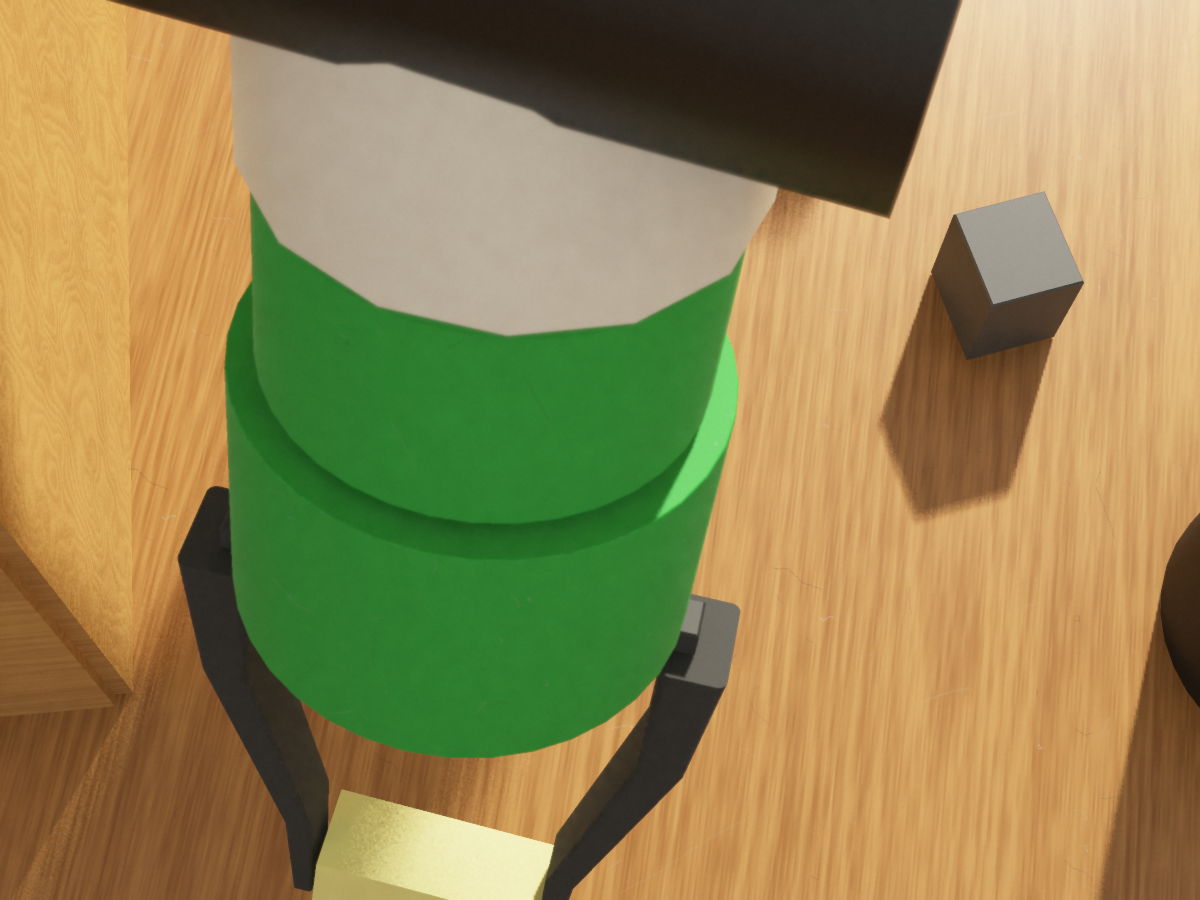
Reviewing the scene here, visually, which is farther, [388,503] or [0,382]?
[0,382]

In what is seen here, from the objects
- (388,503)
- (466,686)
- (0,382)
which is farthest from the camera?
(0,382)

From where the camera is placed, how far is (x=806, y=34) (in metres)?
0.19

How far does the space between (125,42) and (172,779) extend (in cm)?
23.9

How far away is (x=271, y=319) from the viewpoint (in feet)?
0.90

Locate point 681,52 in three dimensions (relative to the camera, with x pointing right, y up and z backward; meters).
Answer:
(0.008, 0.040, -0.196)

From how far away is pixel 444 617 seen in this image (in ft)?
0.95

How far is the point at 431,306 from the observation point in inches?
9.71

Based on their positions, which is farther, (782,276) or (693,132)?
(782,276)

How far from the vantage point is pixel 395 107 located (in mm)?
224

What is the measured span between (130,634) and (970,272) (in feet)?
0.85

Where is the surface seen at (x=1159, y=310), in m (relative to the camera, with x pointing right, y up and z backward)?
(0.171, 0.043, -0.586)

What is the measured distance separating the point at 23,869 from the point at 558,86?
0.37 m

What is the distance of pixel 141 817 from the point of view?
52.1 centimetres

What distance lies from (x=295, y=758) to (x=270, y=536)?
0.12 meters

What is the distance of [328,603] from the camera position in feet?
0.97

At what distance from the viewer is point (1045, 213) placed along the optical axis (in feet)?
1.82
